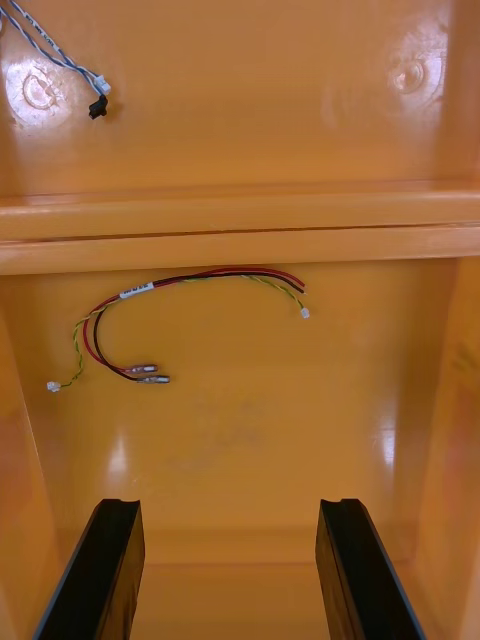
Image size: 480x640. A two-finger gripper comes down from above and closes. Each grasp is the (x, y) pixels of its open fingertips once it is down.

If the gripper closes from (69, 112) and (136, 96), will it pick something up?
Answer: Yes

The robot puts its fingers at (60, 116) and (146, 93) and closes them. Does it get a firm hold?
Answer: Yes

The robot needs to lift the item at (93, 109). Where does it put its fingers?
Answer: [[86, 136], [118, 63]]

